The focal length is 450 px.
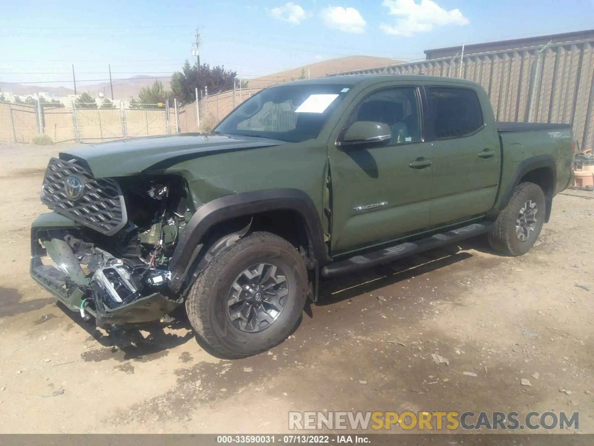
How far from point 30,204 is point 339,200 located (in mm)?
6526

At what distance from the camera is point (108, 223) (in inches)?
114

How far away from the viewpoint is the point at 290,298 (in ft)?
11.3

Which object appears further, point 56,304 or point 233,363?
point 56,304

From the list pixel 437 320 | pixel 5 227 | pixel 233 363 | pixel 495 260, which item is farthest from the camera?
pixel 5 227

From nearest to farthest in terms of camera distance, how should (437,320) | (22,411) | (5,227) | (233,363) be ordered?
(22,411) < (233,363) < (437,320) < (5,227)

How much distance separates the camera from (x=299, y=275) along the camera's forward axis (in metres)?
3.41

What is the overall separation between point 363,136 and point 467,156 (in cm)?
155

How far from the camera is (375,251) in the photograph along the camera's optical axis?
3977 millimetres

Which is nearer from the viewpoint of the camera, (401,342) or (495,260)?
(401,342)

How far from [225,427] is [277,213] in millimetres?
1476

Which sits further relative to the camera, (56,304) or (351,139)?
(56,304)

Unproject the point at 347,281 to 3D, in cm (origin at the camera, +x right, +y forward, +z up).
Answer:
(53, 473, -60)

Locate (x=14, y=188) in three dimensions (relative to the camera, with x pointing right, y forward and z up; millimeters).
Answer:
(-5782, 9312, 706)

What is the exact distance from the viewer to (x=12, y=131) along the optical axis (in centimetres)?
2356

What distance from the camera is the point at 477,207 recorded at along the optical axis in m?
4.71

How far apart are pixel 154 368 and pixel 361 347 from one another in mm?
1533

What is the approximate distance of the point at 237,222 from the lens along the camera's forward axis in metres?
3.24

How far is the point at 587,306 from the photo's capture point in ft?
13.6

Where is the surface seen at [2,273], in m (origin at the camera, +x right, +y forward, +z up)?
(-3.15, 4.87, -0.54)

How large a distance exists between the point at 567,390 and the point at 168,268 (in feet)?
8.95

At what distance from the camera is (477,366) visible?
3252mm

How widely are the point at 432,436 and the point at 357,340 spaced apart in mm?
1094
